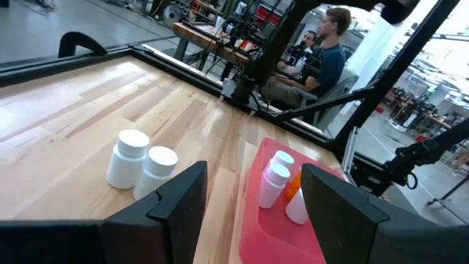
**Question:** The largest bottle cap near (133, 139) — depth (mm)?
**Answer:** 287

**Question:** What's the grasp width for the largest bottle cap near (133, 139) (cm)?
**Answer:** 3.4

